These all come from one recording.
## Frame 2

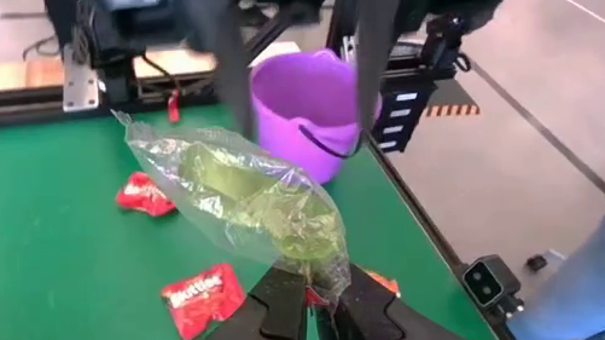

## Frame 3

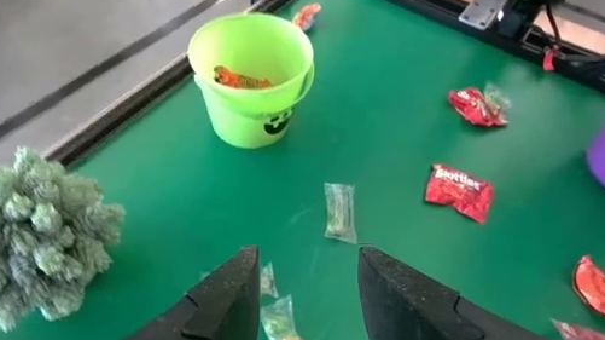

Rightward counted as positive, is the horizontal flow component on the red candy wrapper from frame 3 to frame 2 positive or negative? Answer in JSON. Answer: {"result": "negative"}
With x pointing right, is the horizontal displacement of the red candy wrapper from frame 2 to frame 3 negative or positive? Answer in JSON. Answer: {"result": "positive"}
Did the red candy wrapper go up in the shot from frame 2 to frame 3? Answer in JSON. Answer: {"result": "yes"}
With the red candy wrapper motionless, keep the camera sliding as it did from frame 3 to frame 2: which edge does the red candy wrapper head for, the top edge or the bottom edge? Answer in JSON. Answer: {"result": "the bottom edge"}
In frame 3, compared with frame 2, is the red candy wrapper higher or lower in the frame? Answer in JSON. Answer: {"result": "higher"}
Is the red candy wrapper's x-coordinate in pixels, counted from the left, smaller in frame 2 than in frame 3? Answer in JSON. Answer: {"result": "yes"}
